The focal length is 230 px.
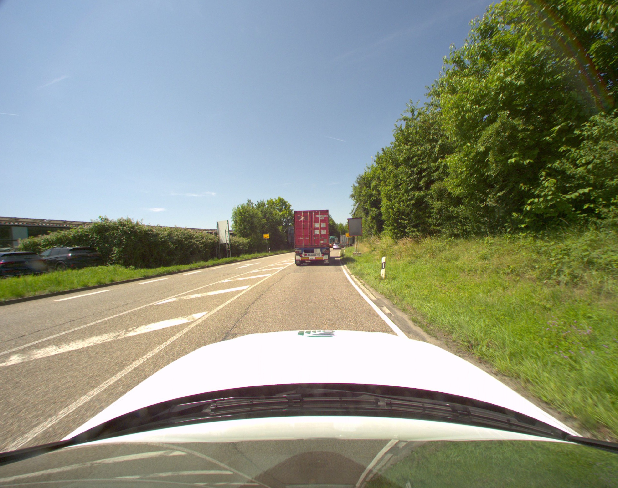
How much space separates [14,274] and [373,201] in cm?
2483

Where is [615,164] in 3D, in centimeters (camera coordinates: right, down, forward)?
(589, -151, 451)

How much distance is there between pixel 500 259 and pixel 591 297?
8.51 ft

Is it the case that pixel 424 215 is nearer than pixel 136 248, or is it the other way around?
pixel 424 215

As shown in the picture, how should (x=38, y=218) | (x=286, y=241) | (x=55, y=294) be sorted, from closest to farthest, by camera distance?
1. (x=55, y=294)
2. (x=38, y=218)
3. (x=286, y=241)

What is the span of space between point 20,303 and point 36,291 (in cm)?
130

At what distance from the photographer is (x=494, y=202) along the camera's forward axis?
7.54 m

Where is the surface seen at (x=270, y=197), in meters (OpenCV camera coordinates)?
(-10.87, -11.23, 58.76)

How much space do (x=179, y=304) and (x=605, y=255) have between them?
878cm

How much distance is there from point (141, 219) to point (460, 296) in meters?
18.4

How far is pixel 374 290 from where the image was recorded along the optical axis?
24.0 feet

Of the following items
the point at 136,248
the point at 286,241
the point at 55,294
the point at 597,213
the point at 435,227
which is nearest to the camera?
the point at 597,213

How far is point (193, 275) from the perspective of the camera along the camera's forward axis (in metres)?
12.0

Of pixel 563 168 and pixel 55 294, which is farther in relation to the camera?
pixel 55 294

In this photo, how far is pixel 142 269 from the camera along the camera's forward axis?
13.7 metres

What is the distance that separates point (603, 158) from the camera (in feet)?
14.0

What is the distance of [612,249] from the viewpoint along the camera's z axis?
4.10m

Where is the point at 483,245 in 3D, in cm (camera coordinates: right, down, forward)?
(566, 9, 769)

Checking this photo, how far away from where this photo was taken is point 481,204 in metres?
7.85

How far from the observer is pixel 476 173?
25.7ft

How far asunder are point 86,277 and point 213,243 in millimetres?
13493

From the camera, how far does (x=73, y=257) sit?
1227cm

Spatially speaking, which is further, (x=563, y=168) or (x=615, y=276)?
(x=563, y=168)
